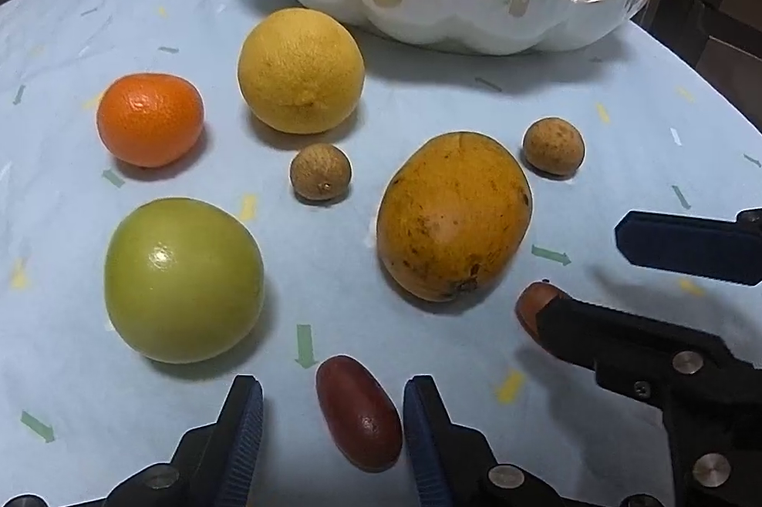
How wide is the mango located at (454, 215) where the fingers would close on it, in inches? 1.8 inches
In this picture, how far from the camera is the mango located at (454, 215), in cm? 13.5 centimeters
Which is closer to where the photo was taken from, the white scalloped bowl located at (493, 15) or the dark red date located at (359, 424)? the dark red date
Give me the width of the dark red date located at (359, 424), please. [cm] 1.9 centimeters
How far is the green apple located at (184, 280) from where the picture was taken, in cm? 11.4 centimeters
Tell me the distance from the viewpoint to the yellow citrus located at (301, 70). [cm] 17.0 centimeters
